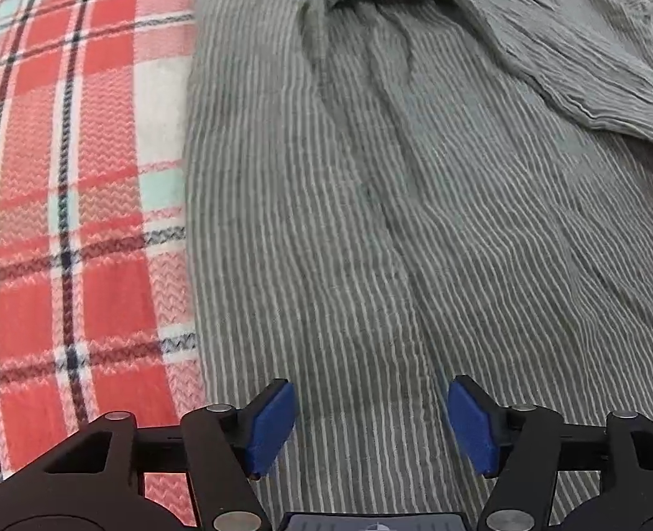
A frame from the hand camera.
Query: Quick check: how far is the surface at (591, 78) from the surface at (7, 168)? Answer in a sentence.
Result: The segment joining the surface at (591, 78) and the surface at (7, 168) has a length of 30.8 centimetres.
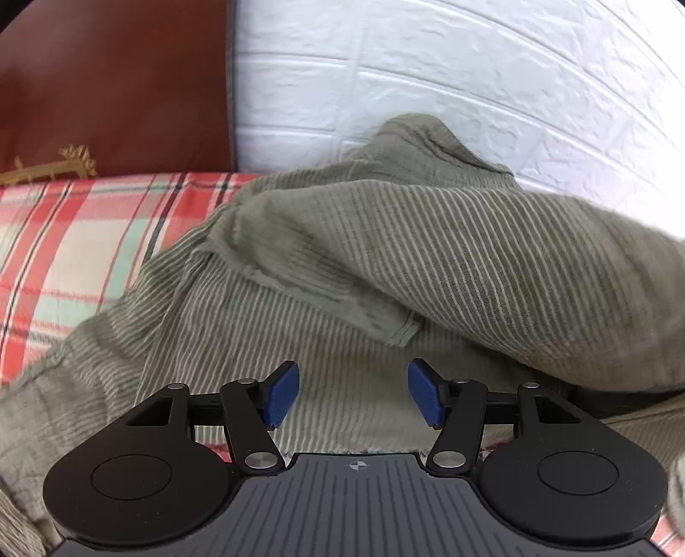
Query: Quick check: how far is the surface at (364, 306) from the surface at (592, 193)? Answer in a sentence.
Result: The segment joining the surface at (364, 306) and the surface at (592, 193) has a length of 32.5 centimetres.
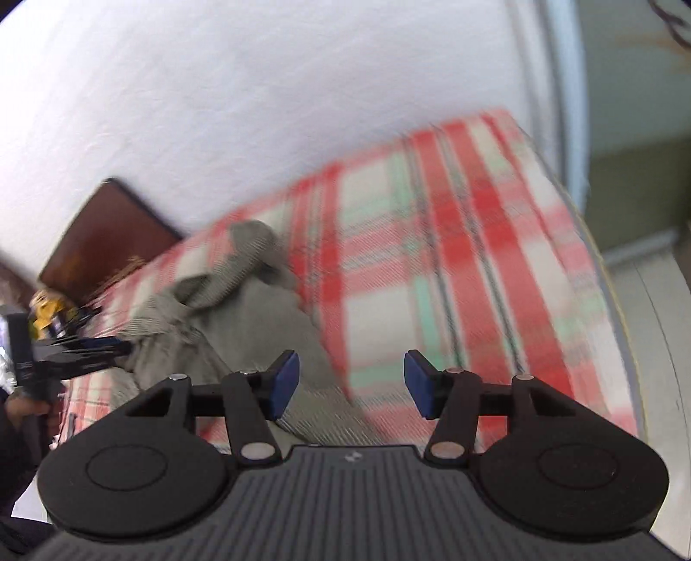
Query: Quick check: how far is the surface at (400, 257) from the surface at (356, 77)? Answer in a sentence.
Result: The segment joining the surface at (400, 257) and the surface at (356, 77) has a length of 27.5 centimetres.
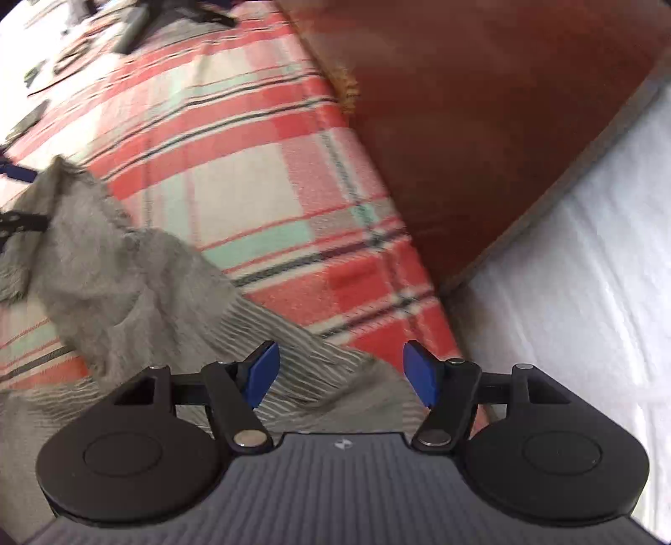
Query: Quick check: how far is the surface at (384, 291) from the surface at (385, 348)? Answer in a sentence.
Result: The segment joining the surface at (384, 291) and the surface at (385, 348) has a length of 3.4 centimetres.
